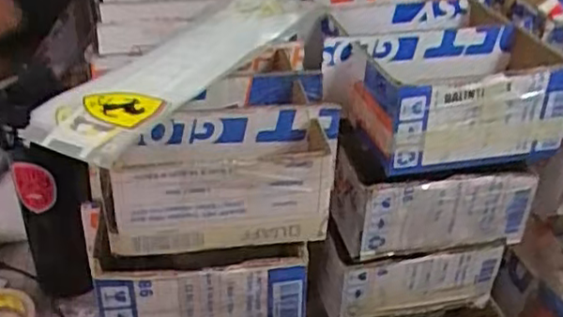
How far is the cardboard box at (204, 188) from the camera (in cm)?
46.9
